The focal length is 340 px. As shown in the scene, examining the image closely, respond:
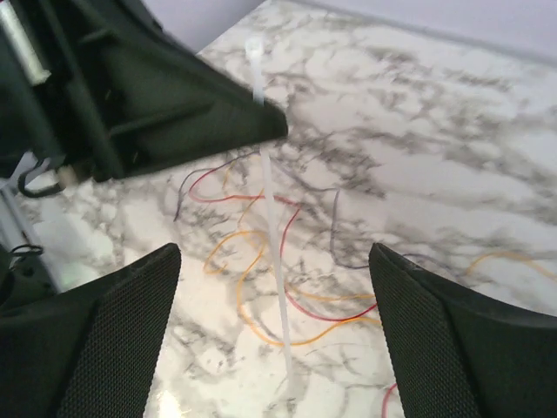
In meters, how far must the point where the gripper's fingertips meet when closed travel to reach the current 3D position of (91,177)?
0.090

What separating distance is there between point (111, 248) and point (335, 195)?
1.108ft

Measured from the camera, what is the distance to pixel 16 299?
444 millimetres

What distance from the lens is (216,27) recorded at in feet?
2.573

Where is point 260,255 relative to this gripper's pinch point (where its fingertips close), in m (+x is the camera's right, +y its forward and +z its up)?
(-0.019, 0.290, -0.039)

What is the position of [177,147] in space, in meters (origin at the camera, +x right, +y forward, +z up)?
(-0.049, 0.161, 0.030)

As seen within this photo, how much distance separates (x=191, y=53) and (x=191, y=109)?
2.7 centimetres

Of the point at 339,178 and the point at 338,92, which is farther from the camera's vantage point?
the point at 338,92

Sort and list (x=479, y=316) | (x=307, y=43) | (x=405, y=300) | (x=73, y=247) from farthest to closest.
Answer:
1. (x=307, y=43)
2. (x=73, y=247)
3. (x=405, y=300)
4. (x=479, y=316)

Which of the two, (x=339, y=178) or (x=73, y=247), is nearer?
(x=339, y=178)

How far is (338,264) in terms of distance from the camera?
16.08 inches

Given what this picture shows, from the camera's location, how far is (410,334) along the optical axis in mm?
104

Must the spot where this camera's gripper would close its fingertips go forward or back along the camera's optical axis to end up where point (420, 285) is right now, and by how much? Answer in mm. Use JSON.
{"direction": "back", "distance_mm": 51}

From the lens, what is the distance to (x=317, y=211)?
45.5 centimetres

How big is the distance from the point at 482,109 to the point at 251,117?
17.97 inches

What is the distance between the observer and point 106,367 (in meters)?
0.086

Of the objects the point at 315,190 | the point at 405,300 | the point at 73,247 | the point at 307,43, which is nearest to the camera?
the point at 405,300

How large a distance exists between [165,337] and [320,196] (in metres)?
0.265

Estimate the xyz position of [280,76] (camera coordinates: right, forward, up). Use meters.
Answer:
(0.001, 0.628, 0.248)

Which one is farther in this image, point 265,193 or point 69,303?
point 265,193

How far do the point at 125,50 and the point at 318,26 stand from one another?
636mm

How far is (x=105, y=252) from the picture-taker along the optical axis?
19.95 inches

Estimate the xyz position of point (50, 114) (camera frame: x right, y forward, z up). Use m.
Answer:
(-0.097, 0.143, 0.041)

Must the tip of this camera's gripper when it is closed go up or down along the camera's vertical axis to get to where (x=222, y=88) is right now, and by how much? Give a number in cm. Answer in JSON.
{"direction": "up", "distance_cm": 7.1}

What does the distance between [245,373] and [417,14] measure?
0.654 m

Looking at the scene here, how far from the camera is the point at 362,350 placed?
35.2 centimetres

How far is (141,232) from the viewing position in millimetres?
510
